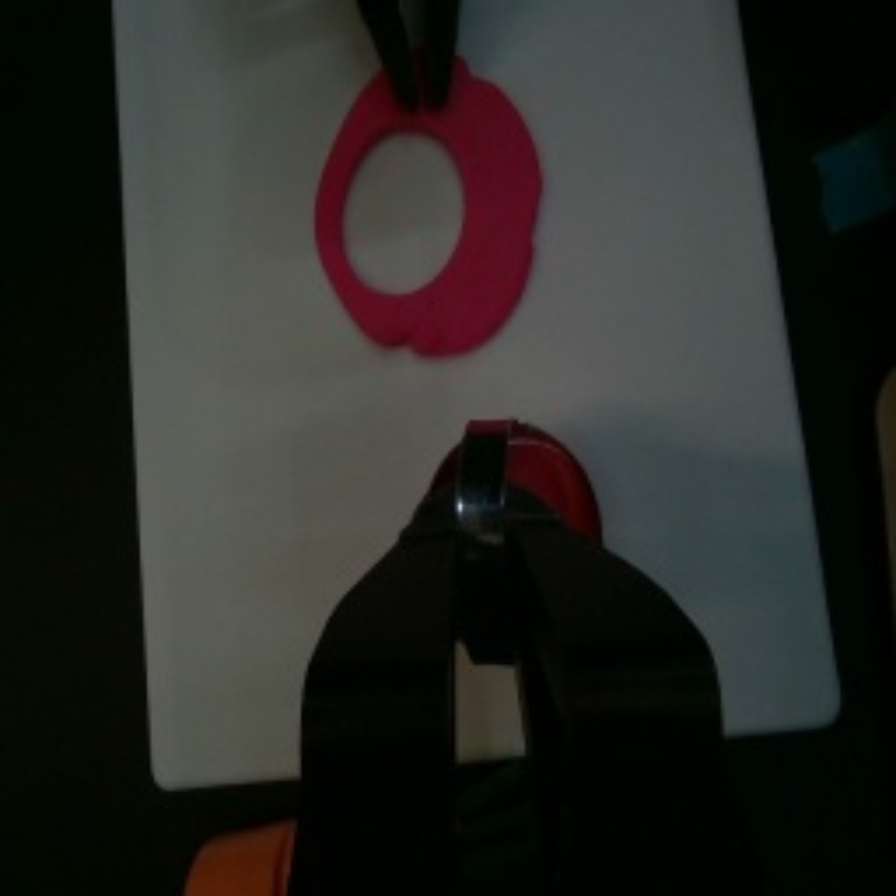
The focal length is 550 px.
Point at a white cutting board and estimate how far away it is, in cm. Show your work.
Location: (281, 453)
Edge pixels: (133, 394), (790, 360)
Span in pixels = √((790 − 133)² + (394 − 360)²) = 658 px
Physical span ≈ 27.3 cm
Distance from the camera = focal length × physical span ÷ span in pixels = 550 × 27.3 ÷ 658 = 22.8 cm
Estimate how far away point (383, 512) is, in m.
0.223
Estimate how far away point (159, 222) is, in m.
0.251
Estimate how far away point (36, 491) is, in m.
0.253
